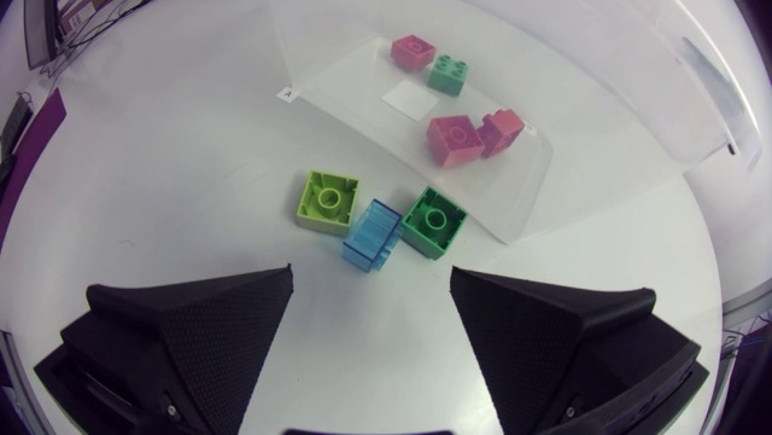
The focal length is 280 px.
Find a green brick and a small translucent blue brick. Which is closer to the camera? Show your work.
Green brick: at (432, 222), depth ≈ 16.9 cm
Small translucent blue brick: at (370, 241), depth ≈ 14.4 cm
Depths: 14.4 < 16.9
Closer: small translucent blue brick
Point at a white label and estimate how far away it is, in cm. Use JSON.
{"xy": [287, 94], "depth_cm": 22.2}
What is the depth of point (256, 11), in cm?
29.6
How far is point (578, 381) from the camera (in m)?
0.035
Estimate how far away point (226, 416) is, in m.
0.049
